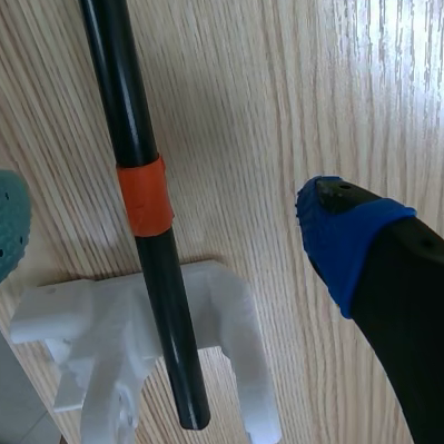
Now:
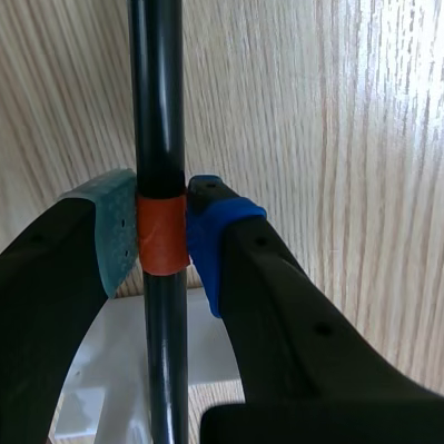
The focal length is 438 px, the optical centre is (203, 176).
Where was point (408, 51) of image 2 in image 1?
[346, 35]
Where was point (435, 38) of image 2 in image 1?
[369, 22]
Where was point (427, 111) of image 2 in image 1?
[371, 89]
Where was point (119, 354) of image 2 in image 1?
[106, 328]
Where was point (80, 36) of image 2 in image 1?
[49, 40]
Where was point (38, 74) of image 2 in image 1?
[15, 76]
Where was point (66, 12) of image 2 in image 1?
[35, 20]
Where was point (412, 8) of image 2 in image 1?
out of view
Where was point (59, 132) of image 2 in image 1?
[38, 128]
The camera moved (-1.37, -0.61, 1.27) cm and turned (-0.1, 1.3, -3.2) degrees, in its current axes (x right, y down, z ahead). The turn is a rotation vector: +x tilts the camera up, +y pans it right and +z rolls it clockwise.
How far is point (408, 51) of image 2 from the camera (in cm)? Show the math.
Match in image 1: (346, 35)
Lens distortion: small
Corrected for the turn = (346, 35) rotated by (0.1, -1.3, 3.2) degrees = (343, 43)
Parallax in x = 343 - 408 = -65 px
Pixels from centre = 343 - 203 = 140 px
Depth = (focal length * move right - pixels from centre * move ahead) / parallax = (438 * (-1.37) - 140 * 1.27) / (-65) = (-600.06 - 177.8) / (-65) = -777.86 / (-65) = 12.0 cm
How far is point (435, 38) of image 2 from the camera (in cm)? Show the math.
Match in image 1: (369, 22)
Lens distortion: small
Corrected for the turn = (369, 22) rotated by (0.1, -1.3, 3.2) degrees = (366, 32)
Parallax in x = 366 - 435 = -69 px
Pixels from centre = 366 - 203 = 163 px
Depth = (focal length * move right - pixels from centre * move ahead) / parallax = (438 * (-1.37) - 163 * 1.27) / (-69) = (-600.06 - 207.01) / (-69) = -807.07 / (-69) = 11.7 cm
